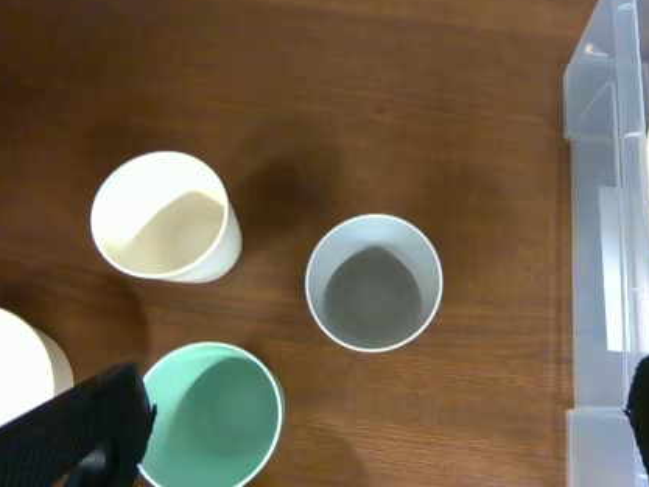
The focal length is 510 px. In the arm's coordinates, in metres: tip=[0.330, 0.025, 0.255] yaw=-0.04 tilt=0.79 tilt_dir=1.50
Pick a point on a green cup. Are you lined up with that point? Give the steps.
Green cup: pixel (215, 392)
Going straight down, the gripper lands at: (379, 383)
Gap right in the picture: about -0.109 m
Gap up in the picture: about -0.007 m
Picture right, in the arm's axes = (cos(yaw), sin(yaw)) = (cos(-0.04), sin(-0.04)) = (0.999, -0.040)
Picture up, in the arm's axes = (-sin(yaw), cos(yaw)) = (0.040, 0.999)
Move = gap right * picture right + gap up * picture up = -0.109 * (0.999, -0.040) + (-0.007) * (0.040, 0.999) = (-0.109, -0.003) m
New position = tip + move = (0.330, 0.025) + (-0.109, -0.003) = (0.221, 0.022) m
Length of the move = sqrt((-0.109)^2 + (-0.003)^2) = 0.109 m
Lined up (within 0.02 m)? 0.109 >= 0.02, so no
